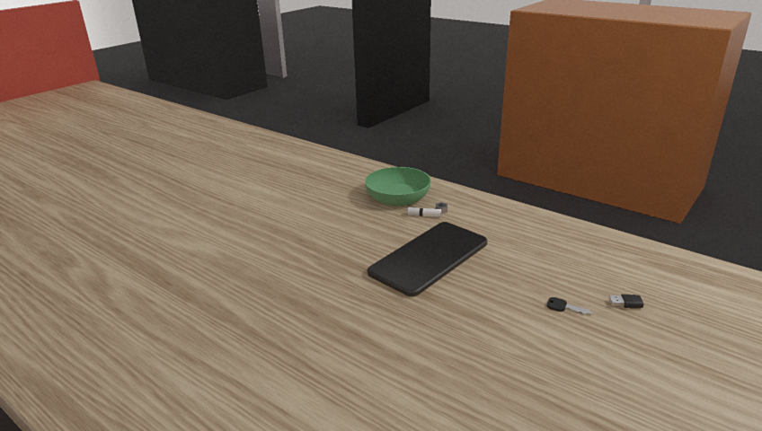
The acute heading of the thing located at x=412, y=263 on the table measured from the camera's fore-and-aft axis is 43°.
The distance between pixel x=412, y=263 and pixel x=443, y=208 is 13.9 cm.
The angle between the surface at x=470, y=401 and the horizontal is 0°.
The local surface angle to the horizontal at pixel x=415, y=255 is 0°.
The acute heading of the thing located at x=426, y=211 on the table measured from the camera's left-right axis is 10°.
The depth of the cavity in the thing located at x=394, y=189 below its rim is 2.2 cm.
